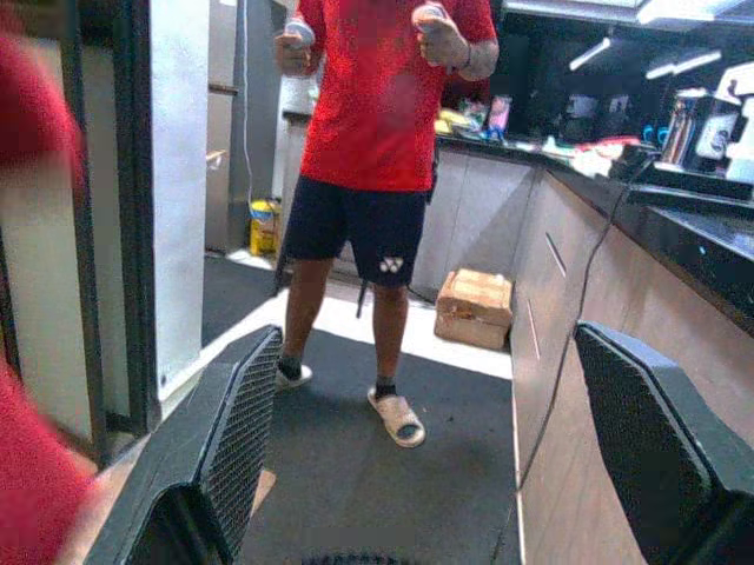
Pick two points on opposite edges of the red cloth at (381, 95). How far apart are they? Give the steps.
Actual size ≈ 28.9 cm
Endpoints: (321, 95), (440, 95)
Apparent size = 440 − 321 = 119 px
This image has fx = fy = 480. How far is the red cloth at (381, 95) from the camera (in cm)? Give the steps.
Depth = focal length × actual size ÷ apparent size = 480 × 28.9 ÷ 119 = 116.6 cm
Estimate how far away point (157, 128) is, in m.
1.012
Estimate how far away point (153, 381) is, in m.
1.143
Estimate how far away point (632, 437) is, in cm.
8.7
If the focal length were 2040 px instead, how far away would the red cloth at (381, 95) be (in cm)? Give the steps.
Depth = focal length × actual size ÷ apparent size = 2040 × 28.9 ÷ 119 = 495.4 cm
